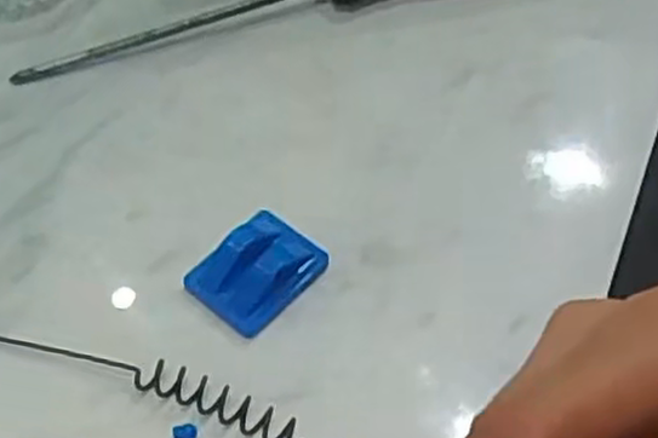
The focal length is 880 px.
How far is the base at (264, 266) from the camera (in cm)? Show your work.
Opposite edges: (215, 315), (300, 232)
Actual size ≈ 4.3 cm
Size in pixels = √((300 - 215)² + (315 - 232)²) = 119 px
Distance = focal length × actual size / size in pixels = 880 × 4.3 / 119 = 31.8 cm
